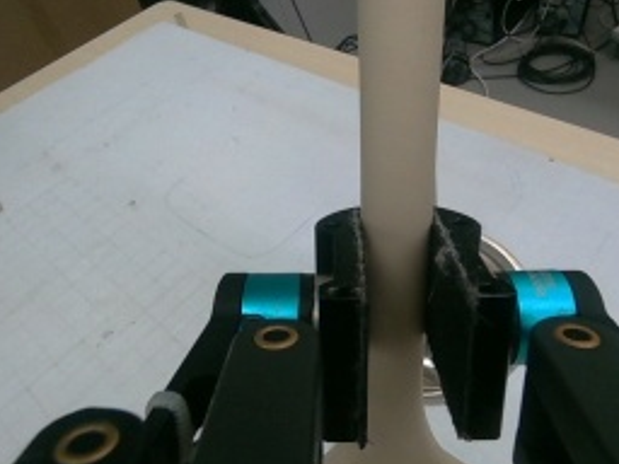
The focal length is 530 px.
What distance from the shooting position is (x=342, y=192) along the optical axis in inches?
18.14

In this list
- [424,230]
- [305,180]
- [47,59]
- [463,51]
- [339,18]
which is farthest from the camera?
[339,18]

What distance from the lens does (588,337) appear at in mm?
68

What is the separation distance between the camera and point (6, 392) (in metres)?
0.393

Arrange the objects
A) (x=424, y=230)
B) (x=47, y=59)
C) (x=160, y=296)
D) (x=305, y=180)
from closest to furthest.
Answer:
1. (x=424, y=230)
2. (x=160, y=296)
3. (x=305, y=180)
4. (x=47, y=59)

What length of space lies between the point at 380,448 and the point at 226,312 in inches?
2.30

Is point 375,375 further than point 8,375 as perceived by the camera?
No

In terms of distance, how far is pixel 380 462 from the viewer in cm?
12.0

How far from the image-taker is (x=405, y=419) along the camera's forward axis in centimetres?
11.6

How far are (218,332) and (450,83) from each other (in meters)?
1.675

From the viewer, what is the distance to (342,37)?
1.944 meters

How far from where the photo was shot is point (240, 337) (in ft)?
0.228

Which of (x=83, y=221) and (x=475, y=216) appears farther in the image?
(x=83, y=221)

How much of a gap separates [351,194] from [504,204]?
0.127m

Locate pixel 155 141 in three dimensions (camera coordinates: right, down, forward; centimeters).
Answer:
(-16.3, -9.7, 57.2)

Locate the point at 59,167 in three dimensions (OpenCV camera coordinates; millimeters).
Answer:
(-266, -68, 573)

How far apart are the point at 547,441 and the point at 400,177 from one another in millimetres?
51

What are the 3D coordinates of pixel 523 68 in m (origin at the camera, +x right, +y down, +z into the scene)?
(0.657, -0.501, 1.576)

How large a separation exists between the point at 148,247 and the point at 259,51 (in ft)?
1.089

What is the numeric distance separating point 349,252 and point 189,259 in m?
0.369

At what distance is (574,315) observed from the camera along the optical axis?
76 millimetres

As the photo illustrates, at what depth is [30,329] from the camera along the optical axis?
429mm
